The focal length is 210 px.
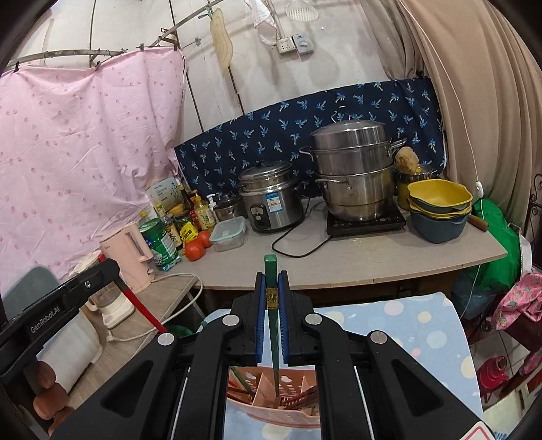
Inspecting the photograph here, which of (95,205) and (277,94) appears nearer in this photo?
(95,205)

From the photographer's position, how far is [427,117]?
63.7cm

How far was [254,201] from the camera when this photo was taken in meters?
0.821

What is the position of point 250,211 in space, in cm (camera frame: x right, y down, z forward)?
(-8.9, -6.5, 84.9)

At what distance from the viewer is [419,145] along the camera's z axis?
70.8cm

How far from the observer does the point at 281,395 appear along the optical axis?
28.0 cm

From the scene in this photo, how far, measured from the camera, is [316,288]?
543 mm

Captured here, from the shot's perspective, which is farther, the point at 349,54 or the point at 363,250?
the point at 349,54

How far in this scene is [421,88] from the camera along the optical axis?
2.013ft

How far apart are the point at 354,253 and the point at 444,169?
63.8 cm

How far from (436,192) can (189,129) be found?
1336mm

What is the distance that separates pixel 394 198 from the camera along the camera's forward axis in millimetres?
832

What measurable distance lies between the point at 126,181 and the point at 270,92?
869 mm

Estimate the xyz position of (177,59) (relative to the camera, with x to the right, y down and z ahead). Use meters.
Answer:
(-0.573, -1.017, 0.860)

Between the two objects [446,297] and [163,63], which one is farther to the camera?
[163,63]

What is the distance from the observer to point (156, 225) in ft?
2.521

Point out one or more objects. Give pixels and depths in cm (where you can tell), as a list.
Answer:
- green chopstick (273, 335)
- red chopstick (142, 310)
- blue dotted cloth (400, 325): 36.5 cm

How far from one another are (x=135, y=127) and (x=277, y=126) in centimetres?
73.2
